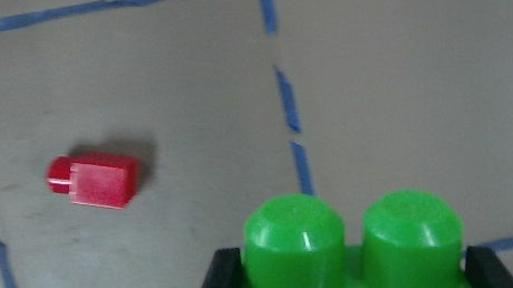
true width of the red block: 37 mm.
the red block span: 60 mm.
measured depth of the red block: 361 mm.
